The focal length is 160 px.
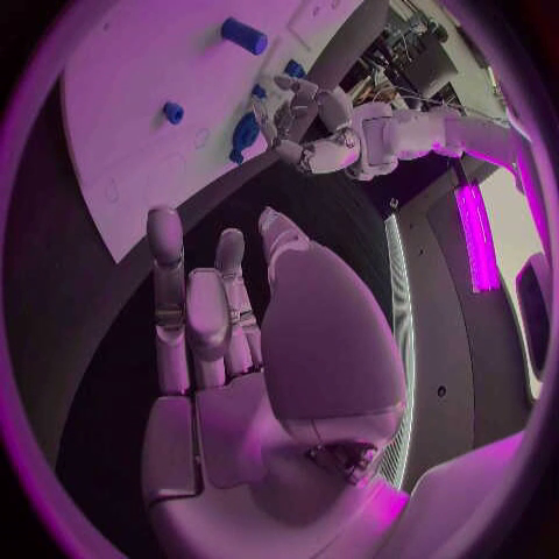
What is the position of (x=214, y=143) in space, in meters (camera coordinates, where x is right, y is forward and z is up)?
(-0.087, 0.183, 0.155)

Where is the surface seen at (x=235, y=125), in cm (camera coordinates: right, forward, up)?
(-6.0, 19.0, 18.7)

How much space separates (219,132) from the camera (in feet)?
0.56

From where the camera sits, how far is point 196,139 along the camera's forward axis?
0.14 metres

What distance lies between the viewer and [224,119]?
15.9cm

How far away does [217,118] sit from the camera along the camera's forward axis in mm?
147

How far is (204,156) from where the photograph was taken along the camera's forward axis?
18.4 cm

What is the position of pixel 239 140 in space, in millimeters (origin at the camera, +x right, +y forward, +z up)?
(-59, 214, 181)

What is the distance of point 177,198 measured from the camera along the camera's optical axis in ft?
0.63

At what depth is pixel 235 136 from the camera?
0.676ft

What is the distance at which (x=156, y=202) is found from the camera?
6.02 inches

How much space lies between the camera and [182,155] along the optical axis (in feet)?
0.47
